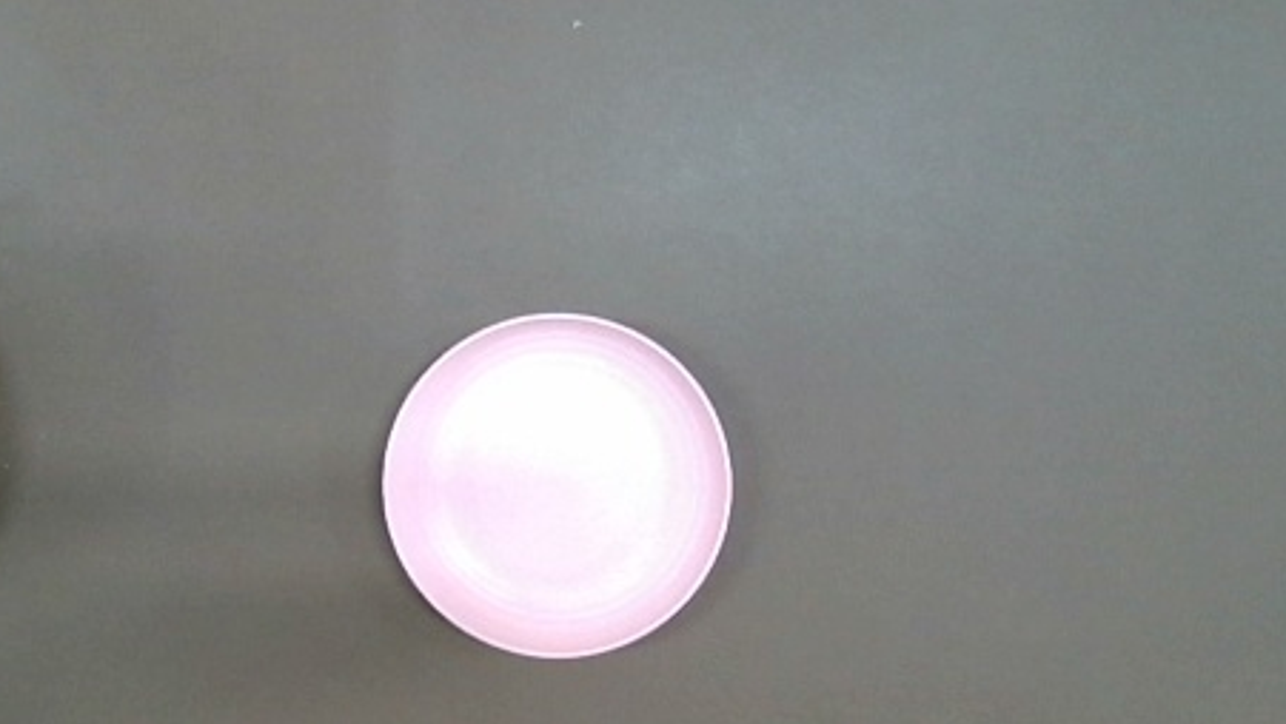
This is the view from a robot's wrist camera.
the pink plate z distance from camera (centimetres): 64
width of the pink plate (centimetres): 20
